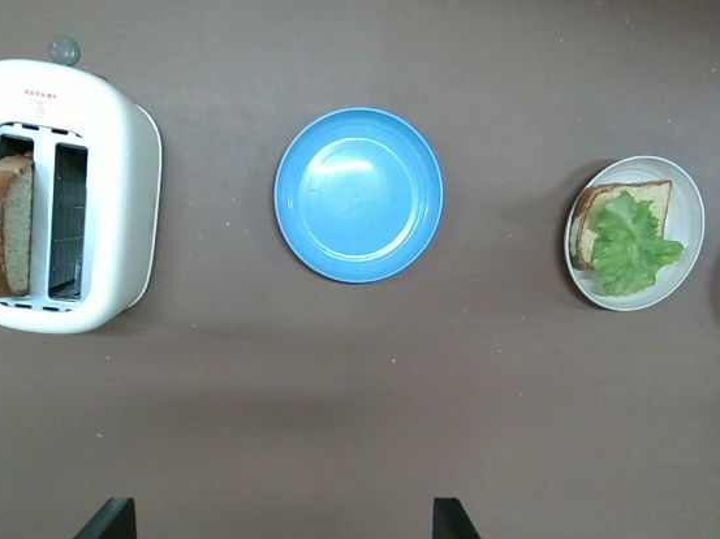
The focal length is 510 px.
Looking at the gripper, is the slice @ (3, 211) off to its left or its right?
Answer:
left
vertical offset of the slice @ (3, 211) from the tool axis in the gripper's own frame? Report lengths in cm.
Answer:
up 12.1 centimetres
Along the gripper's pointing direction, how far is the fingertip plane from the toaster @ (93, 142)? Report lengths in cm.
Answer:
around 26.0 centimetres
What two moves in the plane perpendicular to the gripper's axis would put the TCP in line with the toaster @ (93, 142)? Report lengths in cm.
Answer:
left 17.4 centimetres, up 18.3 centimetres
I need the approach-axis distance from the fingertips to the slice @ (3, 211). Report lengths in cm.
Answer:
around 20.3 centimetres
